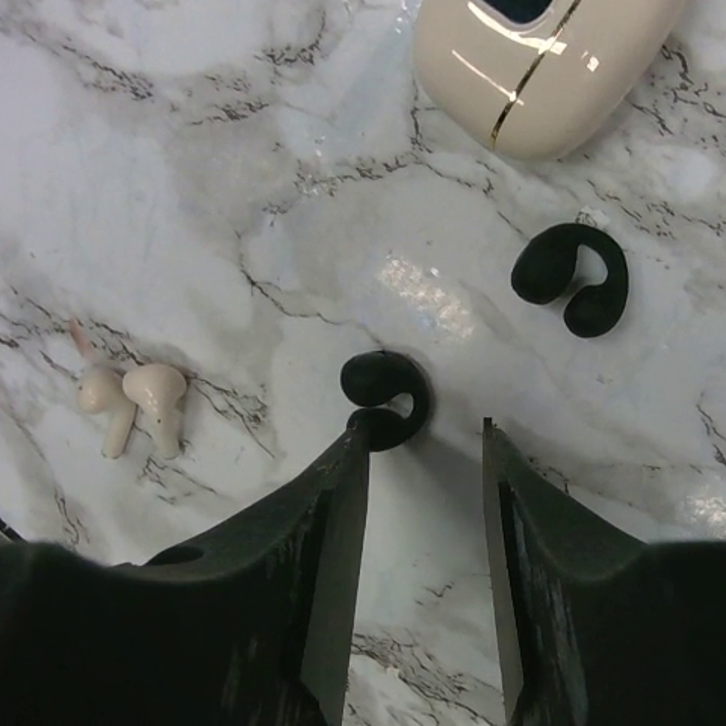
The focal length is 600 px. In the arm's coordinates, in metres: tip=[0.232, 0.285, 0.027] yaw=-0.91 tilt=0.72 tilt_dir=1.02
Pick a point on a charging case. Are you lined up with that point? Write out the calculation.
Charging case: at (530, 74)
Where the gripper would land if lowered vertically: (440, 429)
Offset right in the picture ≈ 0.027 m
Offset up in the picture ≈ 0.080 m
Picture right, in the arm's axes = (cos(yaw), sin(yaw)) = (cos(-0.91), sin(-0.91)) = (0.614, -0.790)
Picture up, in the arm's axes = (-sin(yaw), cos(yaw)) = (0.790, 0.614)
Move = offset right × picture right + offset up × picture up = 0.027 × (0.614, -0.790) + 0.080 × (0.790, 0.614) = (0.080, 0.028) m
New position = tip + move = (0.232, 0.285) + (0.080, 0.028) = (0.312, 0.313) m
Length of the move = √(0.080² + 0.028²) = 0.085 m
Lined up (within 0.02 m)? 0.085 ≥ 0.02, so no
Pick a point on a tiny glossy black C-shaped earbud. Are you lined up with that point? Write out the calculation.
Tiny glossy black C-shaped earbud: at (375, 377)
Where the gripper would land if lowered vertically: (440, 429)
Offset right in the picture ≈ -0.013 m
Offset up in the picture ≈ 0.015 m
Picture right, in the arm's axes = (cos(yaw), sin(yaw)) = (cos(-0.91), sin(-0.91)) = (0.614, -0.790)
Picture up, in the arm's axes = (-sin(yaw), cos(yaw)) = (0.790, 0.614)
Move = offset right × picture right + offset up × picture up = -0.013 × (0.614, -0.790) + 0.015 × (0.790, 0.614) = (0.004, 0.019) m
New position = tip + move = (0.232, 0.285) + (0.004, 0.019) = (0.236, 0.304) m
Length of the move = √(0.004² + 0.019²) = 0.019 m
Lined up (within 0.02 m)? 0.019 < 0.02, so yes
